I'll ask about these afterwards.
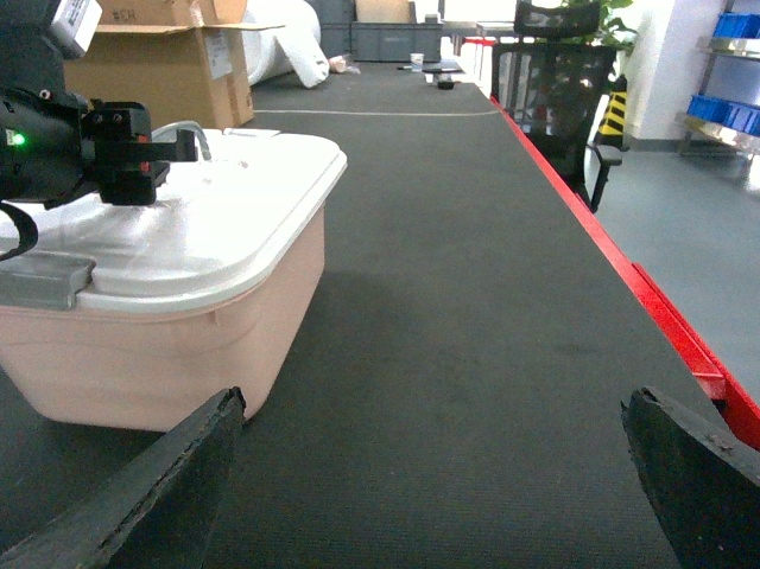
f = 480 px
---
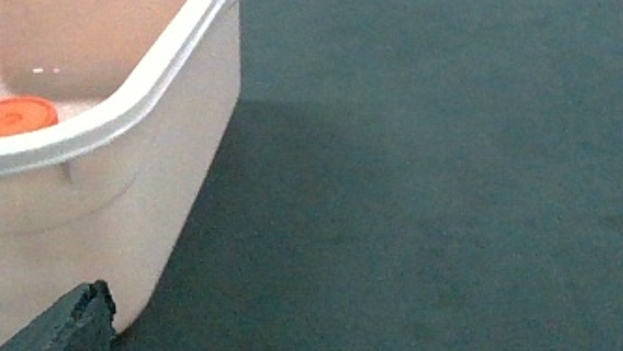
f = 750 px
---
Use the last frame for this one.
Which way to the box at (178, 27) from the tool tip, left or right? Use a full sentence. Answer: Relative to the end effector, the box at (178, 27) falls on the left.
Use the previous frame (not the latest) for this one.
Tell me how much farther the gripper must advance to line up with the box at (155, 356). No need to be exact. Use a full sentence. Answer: Ignoring sideways offset, the box at (155, 356) is ahead of the fingertips along the tool axis by 166 millimeters.
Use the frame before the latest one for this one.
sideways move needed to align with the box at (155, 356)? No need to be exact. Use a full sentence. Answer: Compared with the fingertips, the box at (155, 356) sits off to the side by 161 millimeters left.
